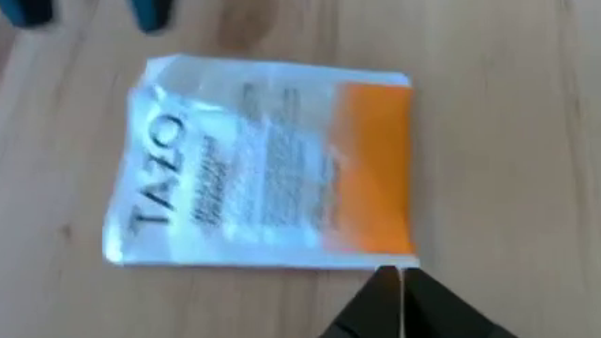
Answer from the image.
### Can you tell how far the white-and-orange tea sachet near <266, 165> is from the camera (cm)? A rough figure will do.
13

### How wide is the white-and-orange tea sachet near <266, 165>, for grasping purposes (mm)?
82

